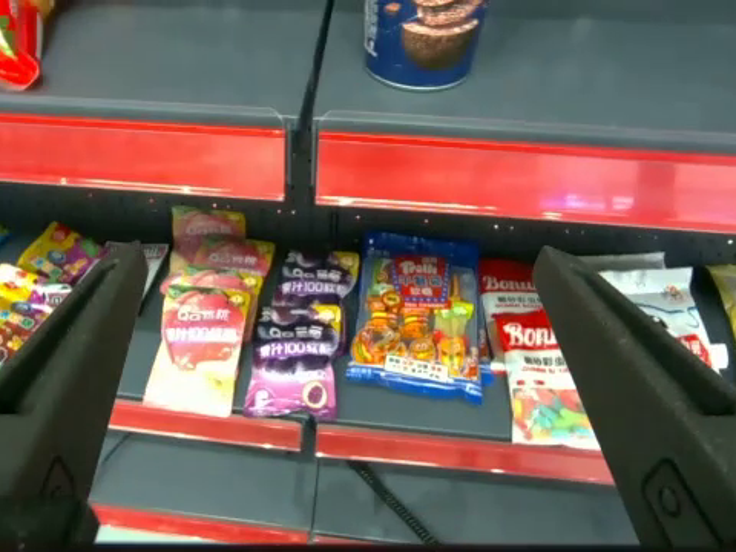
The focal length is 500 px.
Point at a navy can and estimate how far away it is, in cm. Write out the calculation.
Position in the image: (420, 31)
Endpoints: (365, 45), (476, 45)
Span in pixels = 476 - 365 = 111 px
Actual span ≈ 6.1 cm
Distance from the camera = focal length × actual span / span in pixels = 500 × 6.1 / 111 = 27.5 cm
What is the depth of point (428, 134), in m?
0.26
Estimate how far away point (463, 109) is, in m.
0.28
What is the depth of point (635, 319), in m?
0.10
